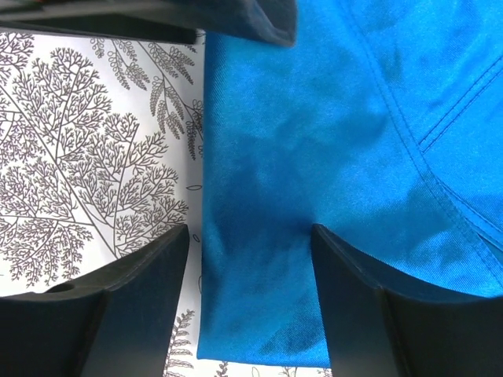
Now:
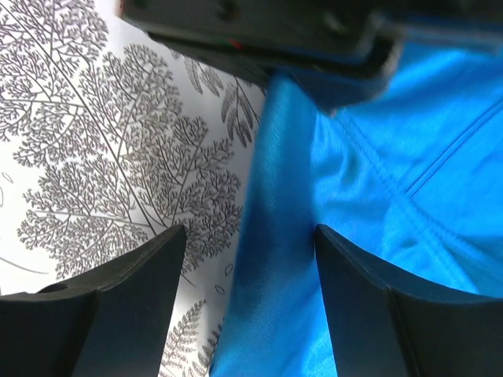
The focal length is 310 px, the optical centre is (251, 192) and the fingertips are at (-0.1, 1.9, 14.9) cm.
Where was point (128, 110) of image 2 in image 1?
[60, 112]
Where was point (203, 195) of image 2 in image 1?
[141, 191]
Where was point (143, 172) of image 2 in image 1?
[81, 171]
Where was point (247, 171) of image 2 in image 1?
[183, 163]
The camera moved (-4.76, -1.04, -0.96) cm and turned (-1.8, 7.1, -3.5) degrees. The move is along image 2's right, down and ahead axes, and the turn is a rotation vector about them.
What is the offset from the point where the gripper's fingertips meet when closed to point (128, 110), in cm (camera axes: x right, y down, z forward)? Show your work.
In image 1: (60, 112)
Lens distortion: small
Corrected for the turn = (60, 112) rotated by (1.8, -7.1, 3.5) degrees = (6, 80)
Shift in x = 6 - 128 = -122 px
Pixels from centre = 6 - 251 = -245 px
Depth = (focal length · move right - pixels from centre · move ahead) / shift = (310 · (-4.76) - (-245) · (-0.96)) / (-122) = (-1475.6 - 235.2) / (-122) = -1710.8 / (-122) = 14.0 cm
Right of the camera = (x - centre x) · depth / focal length = (128 - 251) · 14.0 / 310 = -5.6 cm
Down from the camera = (y - centre y) · depth / focal length = (110 - 192) · 14.0 / 310 = -3.7 cm
From the fingertips = (right, down, depth) - fingertips = (-5.6, -3.7, 14.0) - (-0.1, 1.9, 14.9) = (-5.5, -5.6, -0.9) cm
Is that point where the fingertips would close? no
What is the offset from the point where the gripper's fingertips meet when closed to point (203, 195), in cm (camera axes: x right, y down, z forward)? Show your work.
In image 1: (141, 191)
Lens distortion: small
Corrected for the turn = (141, 191) rotated by (1.8, -7.1, 3.5) degrees = (96, 173)
Shift in x = 96 - 203 = -107 px
Pixels from centre = 96 - 251 = -155 px
Depth = (focal length · move right - pixels from centre · move ahead) / shift = (310 · (-4.76) - (-155) · (-0.96)) / (-107) = (-1475.6 - 148.8) / (-107) = -1624.4 / (-107) = 15.2 cm
Right of the camera = (x - centre x) · depth / focal length = (203 - 251) · 15.2 / 310 = -2.4 cm
Down from the camera = (y - centre y) · depth / focal length = (195 - 192) · 15.2 / 310 = 0.1 cm
From the fingertips = (right, down, depth) - fingertips = (-2.4, 0.1, 15.2) - (-0.1, 1.9, 14.9) = (-2.3, -1.8, 0.3) cm
Is that point where the fingertips would close? maybe
